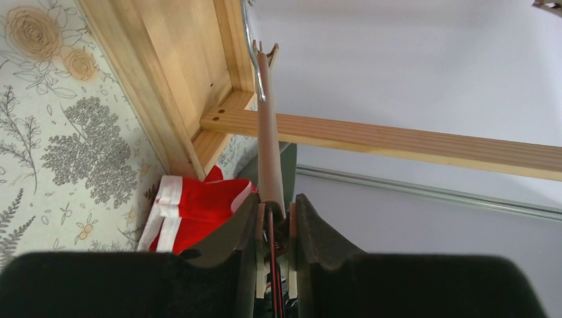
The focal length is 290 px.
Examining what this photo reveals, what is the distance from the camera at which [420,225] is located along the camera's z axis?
88.6 centimetres

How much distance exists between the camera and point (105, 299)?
1.21 inches

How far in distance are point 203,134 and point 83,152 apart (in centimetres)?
19.3

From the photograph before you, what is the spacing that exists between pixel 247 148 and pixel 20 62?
1.564ft

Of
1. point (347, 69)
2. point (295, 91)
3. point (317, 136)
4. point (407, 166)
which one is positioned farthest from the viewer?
point (407, 166)

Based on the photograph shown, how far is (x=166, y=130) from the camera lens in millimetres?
335

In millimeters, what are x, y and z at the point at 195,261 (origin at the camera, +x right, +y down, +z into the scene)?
(-20, 23, 66)

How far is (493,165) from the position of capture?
1.125 ft

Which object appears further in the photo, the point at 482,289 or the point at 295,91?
the point at 295,91

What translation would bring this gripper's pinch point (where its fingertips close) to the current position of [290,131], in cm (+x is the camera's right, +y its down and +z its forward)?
(1.5, -6.3, 26.6)

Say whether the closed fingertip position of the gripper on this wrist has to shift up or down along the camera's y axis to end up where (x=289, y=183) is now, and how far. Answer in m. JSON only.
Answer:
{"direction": "down", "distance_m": 0.052}

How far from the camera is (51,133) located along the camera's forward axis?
0.25m

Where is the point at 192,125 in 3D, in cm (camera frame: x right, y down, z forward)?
(-13.7, -5.5, 43.5)

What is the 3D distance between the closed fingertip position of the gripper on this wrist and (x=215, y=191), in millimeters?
196

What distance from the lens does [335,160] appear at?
96.3 cm

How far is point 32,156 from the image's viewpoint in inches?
9.25

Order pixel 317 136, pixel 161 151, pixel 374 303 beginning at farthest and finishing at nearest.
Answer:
pixel 317 136
pixel 161 151
pixel 374 303

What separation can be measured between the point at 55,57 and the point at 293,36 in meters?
0.47

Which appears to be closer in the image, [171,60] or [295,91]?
[171,60]

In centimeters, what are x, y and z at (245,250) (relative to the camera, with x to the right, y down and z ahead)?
(-1.0, 2.4, 7.7)

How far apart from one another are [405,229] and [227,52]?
738 mm

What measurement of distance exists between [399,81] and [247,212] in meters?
0.62

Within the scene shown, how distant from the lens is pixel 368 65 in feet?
2.03

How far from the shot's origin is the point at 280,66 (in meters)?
0.69

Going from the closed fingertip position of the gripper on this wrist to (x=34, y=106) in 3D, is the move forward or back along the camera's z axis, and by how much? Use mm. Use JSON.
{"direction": "forward", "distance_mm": 82}

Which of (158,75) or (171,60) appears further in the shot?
(171,60)

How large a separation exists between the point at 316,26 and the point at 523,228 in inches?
33.25
